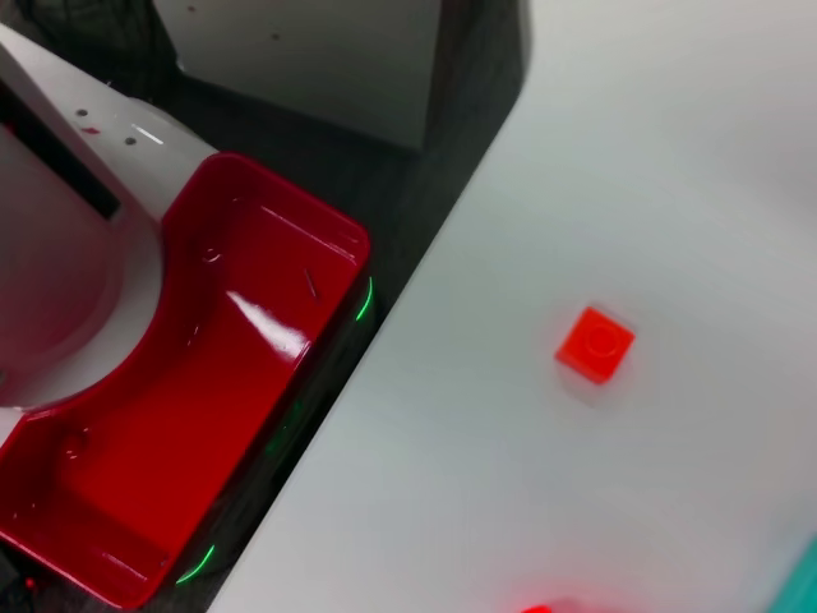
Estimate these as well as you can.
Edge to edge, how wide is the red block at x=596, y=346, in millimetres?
I'd estimate 16 mm.
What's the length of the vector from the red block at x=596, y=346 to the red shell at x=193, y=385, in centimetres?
Roughly 58.8 cm in a straight line.
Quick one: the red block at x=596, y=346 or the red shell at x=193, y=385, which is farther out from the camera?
The red shell is deeper.
